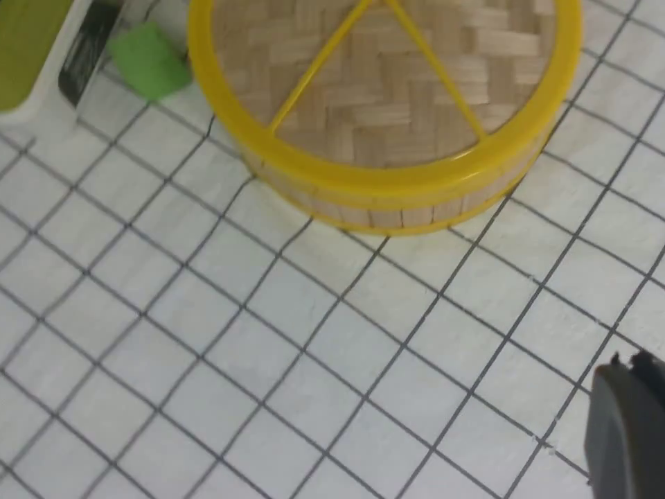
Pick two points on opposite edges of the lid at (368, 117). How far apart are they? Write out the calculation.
Physical span ≈ 18.5 cm
Edge pixels: (217, 117), (556, 117)
Span in the image = 556 − 217 = 339 px
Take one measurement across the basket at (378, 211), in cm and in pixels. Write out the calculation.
Physical span ≈ 18.6 cm
Edge pixels: (217, 117), (557, 117)
Span in the image = 557 − 217 = 340 px
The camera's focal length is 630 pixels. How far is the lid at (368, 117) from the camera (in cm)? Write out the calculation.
Depth = focal length × physical span / span in the image = 630 × 18.5 / 339 = 34.4 cm
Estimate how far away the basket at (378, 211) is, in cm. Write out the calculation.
Depth = focal length × physical span / span in the image = 630 × 18.6 / 340 = 34.5 cm
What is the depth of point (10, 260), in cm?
41.0
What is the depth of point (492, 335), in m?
0.382
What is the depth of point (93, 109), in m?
0.437
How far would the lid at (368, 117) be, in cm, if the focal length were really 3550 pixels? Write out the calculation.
Depth = focal length × physical span / span in the image = 3550 × 18.5 / 339 = 193.7 cm
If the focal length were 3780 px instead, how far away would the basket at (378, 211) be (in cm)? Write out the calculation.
Depth = focal length × physical span / span in the image = 3780 × 18.6 / 340 = 206.8 cm
